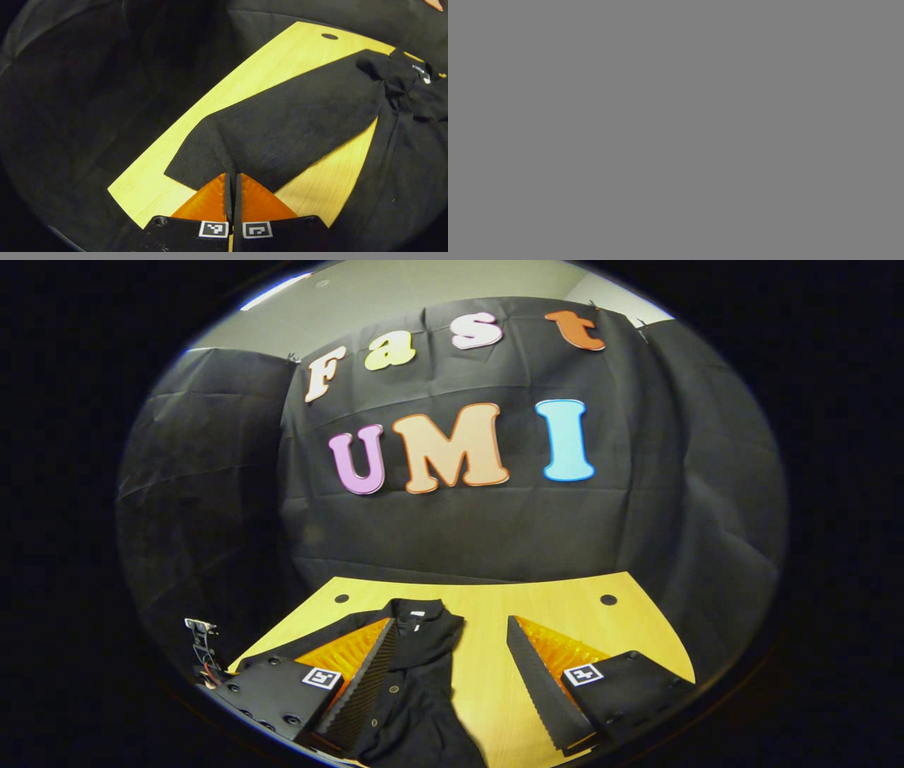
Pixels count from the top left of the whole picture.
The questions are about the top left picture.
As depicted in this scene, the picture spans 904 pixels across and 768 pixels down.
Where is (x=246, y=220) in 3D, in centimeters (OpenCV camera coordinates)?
(1.1, 6.0, 7.7)

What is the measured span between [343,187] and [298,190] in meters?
0.048

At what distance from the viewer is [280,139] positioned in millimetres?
169

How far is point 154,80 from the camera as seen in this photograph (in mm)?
453

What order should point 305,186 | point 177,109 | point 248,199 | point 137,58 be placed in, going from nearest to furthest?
point 248,199 < point 305,186 < point 137,58 < point 177,109

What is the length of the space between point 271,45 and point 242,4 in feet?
1.751

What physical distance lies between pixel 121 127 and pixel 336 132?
1.627 feet

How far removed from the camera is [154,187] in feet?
0.505

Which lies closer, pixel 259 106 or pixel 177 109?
pixel 259 106

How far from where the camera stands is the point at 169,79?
0.507 m

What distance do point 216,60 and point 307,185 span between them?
2.336 ft

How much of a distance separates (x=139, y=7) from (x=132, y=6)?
2.6 centimetres

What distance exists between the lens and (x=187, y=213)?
8.3cm

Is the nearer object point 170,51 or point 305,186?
point 305,186

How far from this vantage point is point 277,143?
0.167 meters

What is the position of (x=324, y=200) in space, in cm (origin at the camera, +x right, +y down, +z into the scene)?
(9.0, 8.3, 11.9)

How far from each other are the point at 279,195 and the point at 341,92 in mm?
183

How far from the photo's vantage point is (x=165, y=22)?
380 mm

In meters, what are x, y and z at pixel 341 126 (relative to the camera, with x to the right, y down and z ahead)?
(0.139, 0.004, 0.162)

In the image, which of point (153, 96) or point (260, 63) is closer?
point (260, 63)

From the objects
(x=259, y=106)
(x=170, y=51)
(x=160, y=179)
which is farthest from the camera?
(x=170, y=51)

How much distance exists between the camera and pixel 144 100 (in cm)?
45.2

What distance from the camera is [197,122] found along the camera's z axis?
0.673ft
